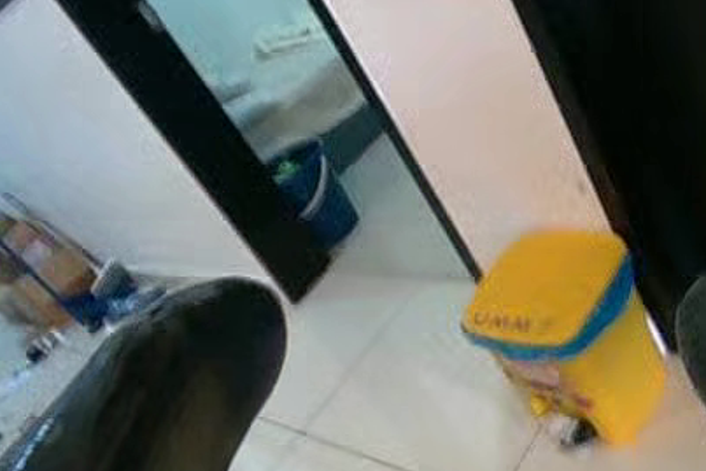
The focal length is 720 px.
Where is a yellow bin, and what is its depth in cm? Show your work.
Position in the image: (577, 358)
Endpoints: (526, 384), (634, 284)
Apparent span = √((634 − 526)² + (384 − 284)²) = 147 px
True span ≈ 19.6 cm
Depth = focal length × true span / apparent span = 720 × 19.6 / 147 = 96.0 cm
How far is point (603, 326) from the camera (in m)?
0.875
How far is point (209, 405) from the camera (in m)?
0.079
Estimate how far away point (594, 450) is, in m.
0.992
